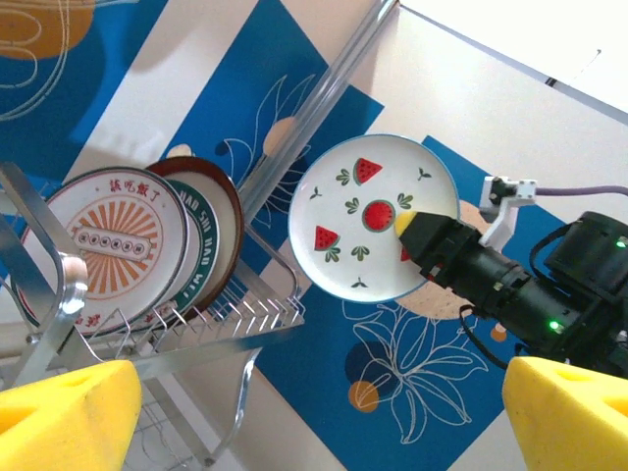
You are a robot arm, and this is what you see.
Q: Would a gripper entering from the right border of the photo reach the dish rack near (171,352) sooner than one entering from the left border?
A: no
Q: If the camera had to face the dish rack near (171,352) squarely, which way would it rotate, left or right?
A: left
